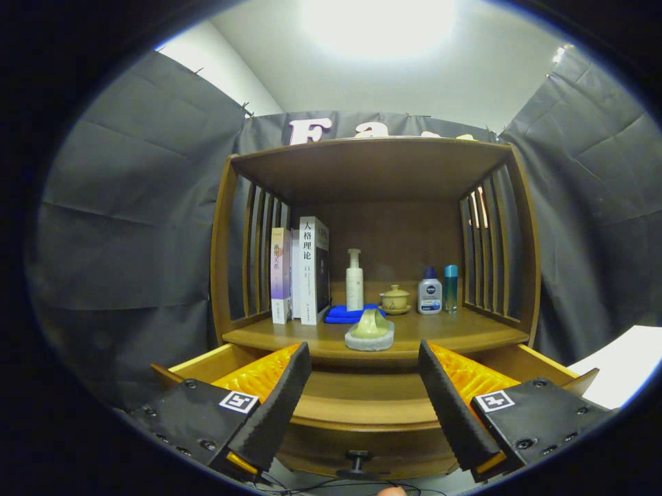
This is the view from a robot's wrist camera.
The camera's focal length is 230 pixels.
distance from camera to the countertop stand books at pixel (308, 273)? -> About 47.7cm
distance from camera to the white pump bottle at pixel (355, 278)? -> About 54.4cm
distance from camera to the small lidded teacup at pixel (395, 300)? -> About 52.4cm
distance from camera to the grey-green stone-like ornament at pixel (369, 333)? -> About 30.3cm
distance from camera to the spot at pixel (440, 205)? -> About 62.1cm
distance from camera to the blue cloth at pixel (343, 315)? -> About 47.7cm
